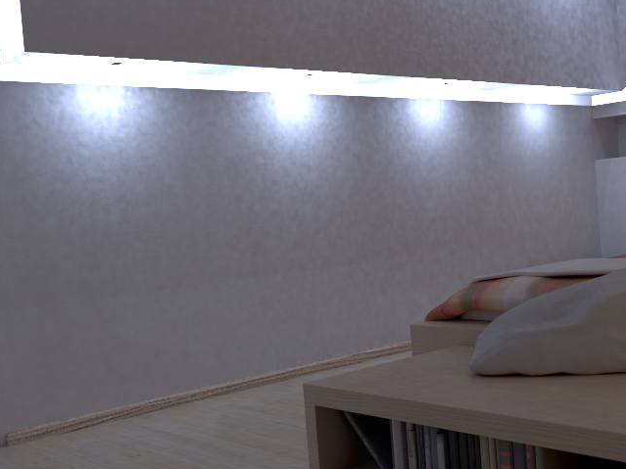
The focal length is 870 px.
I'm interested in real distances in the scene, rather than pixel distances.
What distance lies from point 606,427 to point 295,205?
8.30 ft

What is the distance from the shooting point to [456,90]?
4.79m

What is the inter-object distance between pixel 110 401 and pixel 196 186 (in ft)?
3.11

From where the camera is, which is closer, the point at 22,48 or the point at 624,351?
the point at 624,351

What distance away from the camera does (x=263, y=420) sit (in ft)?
10.5

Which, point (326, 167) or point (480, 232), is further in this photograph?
point (480, 232)

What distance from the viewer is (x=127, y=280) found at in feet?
11.4

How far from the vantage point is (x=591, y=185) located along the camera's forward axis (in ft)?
18.5

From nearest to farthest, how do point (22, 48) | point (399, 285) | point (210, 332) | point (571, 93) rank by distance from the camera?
point (22, 48)
point (210, 332)
point (399, 285)
point (571, 93)

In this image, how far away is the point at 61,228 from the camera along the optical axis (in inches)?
130

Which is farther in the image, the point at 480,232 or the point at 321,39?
the point at 480,232

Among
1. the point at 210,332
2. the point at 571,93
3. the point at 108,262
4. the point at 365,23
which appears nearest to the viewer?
the point at 108,262

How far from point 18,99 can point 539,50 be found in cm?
297

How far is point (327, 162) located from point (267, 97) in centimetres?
44

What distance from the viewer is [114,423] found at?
11.0 ft

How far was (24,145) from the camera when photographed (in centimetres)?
323

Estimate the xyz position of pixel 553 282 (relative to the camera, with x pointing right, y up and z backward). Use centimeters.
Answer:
(74, -15, -263)

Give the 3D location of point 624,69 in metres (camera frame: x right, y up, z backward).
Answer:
(1.98, 1.05, -5.47)

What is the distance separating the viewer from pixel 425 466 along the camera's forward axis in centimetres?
210

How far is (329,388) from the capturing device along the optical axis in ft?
7.28

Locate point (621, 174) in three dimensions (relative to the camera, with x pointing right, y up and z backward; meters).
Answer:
(1.99, 0.38, -5.54)

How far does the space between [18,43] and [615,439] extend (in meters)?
2.38

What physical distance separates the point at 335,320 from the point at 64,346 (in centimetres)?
136
